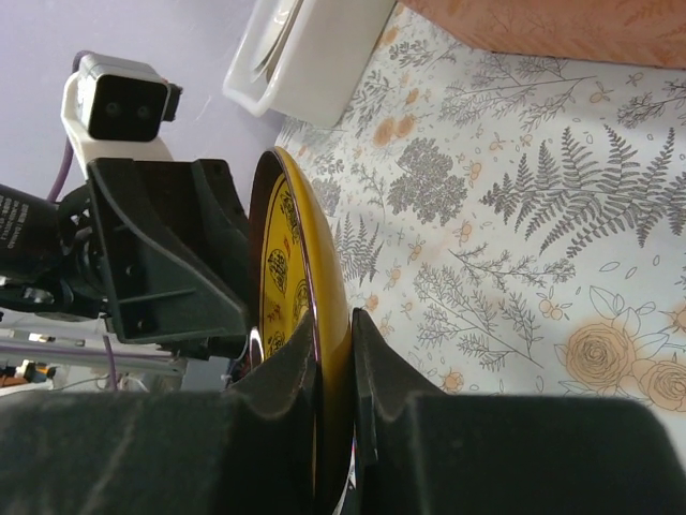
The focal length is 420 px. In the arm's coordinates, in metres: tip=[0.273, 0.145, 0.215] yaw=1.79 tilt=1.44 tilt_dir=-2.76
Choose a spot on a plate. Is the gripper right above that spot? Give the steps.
Plate: pixel (294, 284)
Spot straight below the gripper: (602, 386)
Error right in the picture ≈ -0.044 m
Error up in the picture ≈ 0.031 m
Picture right, in the arm's axes = (cos(yaw), sin(yaw)) = (cos(1.79), sin(1.79)) = (-0.217, 0.976)
Picture up, in the arm's axes = (-sin(yaw), cos(yaw)) = (-0.976, -0.217)
Move = error right · picture right + error up · picture up = -0.044 · (-0.217, 0.976) + 0.031 · (-0.976, -0.217) = (-0.021, -0.050) m
Target = tip + move = (0.273, 0.145) + (-0.021, -0.050) = (0.252, 0.095) m
Length of the move = √((-0.021)² + (-0.050)²) = 0.054 m
Lined up (within 0.02 m)? 0.054 ≥ 0.02, so no
